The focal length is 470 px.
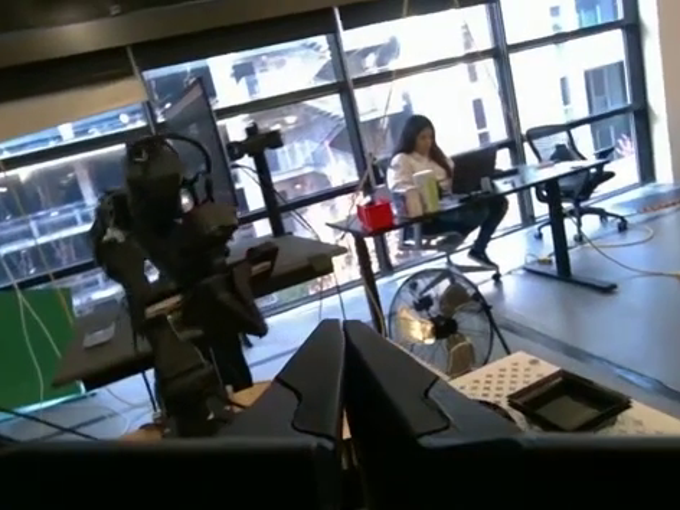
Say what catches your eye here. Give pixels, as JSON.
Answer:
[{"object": "seated person", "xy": [424, 162]}]

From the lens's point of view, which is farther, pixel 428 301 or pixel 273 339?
pixel 273 339

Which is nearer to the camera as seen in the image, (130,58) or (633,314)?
(633,314)

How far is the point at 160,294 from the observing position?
450mm

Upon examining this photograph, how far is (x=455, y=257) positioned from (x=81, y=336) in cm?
285.9

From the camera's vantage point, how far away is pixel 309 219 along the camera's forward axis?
3846mm

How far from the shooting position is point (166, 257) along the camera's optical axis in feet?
1.574

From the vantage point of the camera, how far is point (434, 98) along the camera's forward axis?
13.400 ft

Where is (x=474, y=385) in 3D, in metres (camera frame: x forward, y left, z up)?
(0.468, -0.130, -0.128)

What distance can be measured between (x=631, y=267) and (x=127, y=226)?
3.463 metres

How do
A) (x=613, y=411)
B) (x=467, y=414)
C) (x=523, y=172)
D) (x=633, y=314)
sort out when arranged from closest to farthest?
(x=467, y=414), (x=613, y=411), (x=633, y=314), (x=523, y=172)

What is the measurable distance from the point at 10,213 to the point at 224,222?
11.841ft

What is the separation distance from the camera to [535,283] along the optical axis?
3.385 m

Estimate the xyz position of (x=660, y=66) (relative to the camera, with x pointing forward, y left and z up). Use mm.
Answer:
(4401, -2861, 1688)

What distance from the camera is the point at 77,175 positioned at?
333.7 centimetres

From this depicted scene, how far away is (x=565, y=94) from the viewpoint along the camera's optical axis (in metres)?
4.486

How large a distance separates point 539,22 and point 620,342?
3.170 m

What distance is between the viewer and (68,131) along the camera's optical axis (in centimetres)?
327.5
